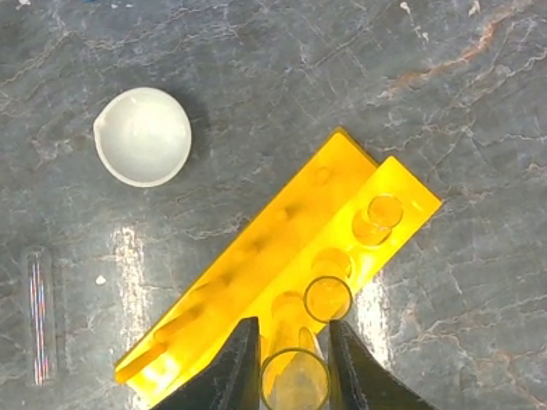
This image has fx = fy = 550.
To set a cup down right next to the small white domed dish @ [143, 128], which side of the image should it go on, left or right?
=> left
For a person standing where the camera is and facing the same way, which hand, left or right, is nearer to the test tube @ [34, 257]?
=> left
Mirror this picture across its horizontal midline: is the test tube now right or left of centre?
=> left
